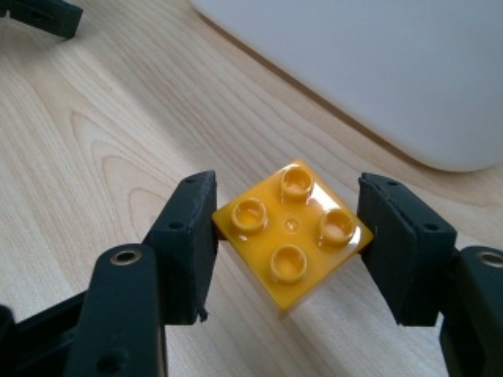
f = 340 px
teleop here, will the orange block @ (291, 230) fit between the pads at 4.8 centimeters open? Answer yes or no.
Yes
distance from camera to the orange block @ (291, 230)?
3.7 inches
